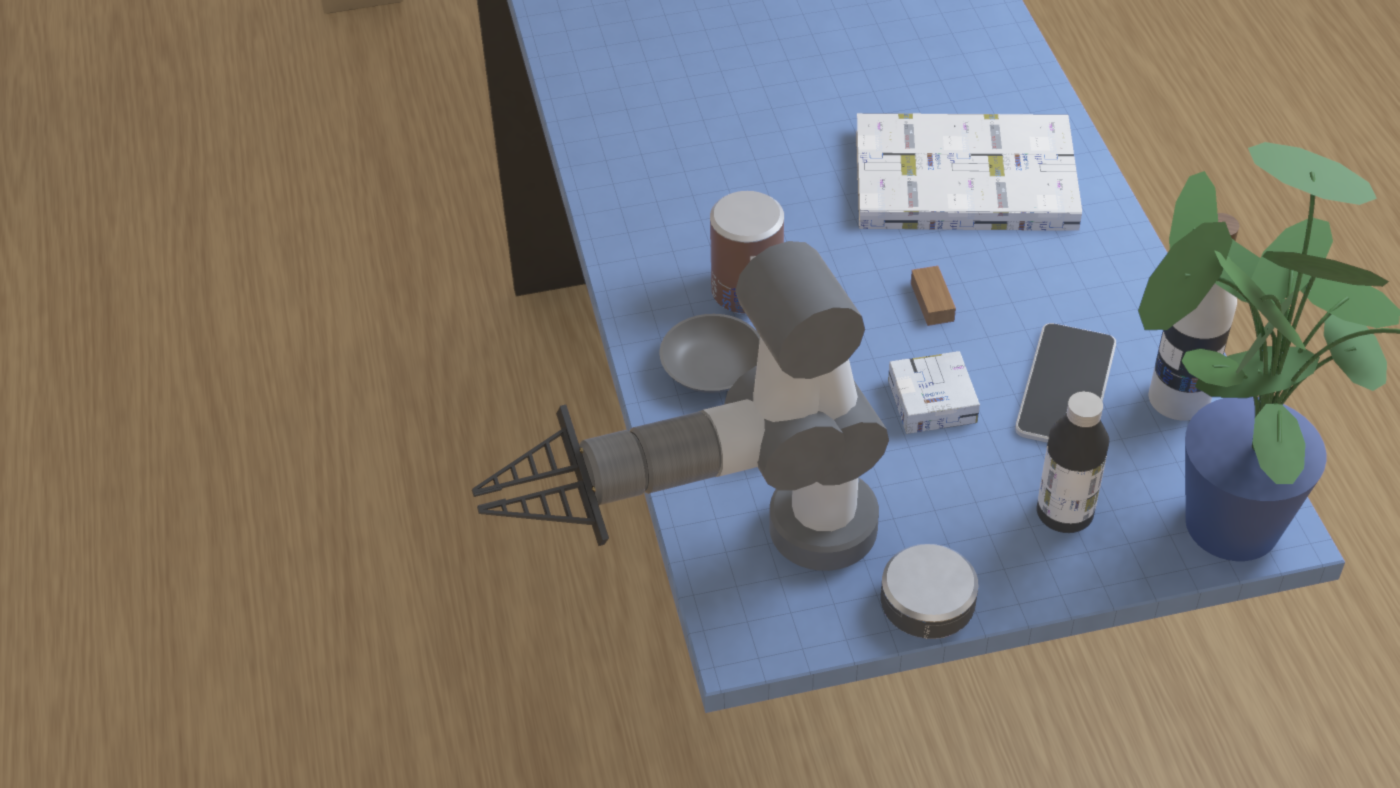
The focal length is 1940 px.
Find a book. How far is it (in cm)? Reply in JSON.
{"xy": [967, 172], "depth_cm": 208.4}
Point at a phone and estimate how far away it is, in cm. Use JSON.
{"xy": [1062, 375], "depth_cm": 190.8}
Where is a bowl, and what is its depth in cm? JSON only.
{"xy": [709, 352], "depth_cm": 194.4}
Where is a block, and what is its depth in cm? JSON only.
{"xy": [933, 295], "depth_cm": 197.0}
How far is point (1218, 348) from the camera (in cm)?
180.8
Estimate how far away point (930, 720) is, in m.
2.67
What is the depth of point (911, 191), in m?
2.07
